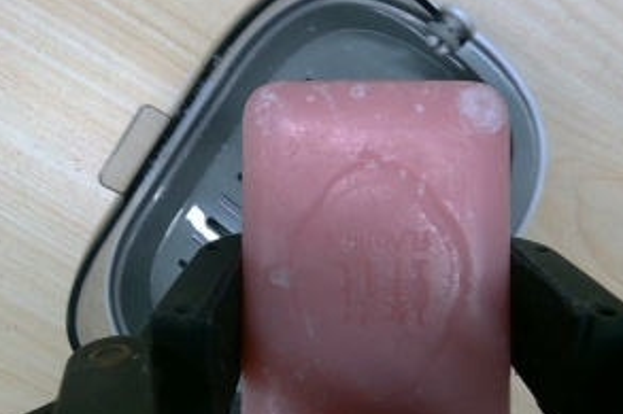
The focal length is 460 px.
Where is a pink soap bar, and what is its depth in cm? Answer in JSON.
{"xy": [377, 158], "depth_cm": 7.6}
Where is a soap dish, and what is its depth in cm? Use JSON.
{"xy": [324, 32], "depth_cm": 12.6}
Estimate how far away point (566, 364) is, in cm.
7.1
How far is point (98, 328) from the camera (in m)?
0.177
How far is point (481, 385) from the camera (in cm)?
8.1
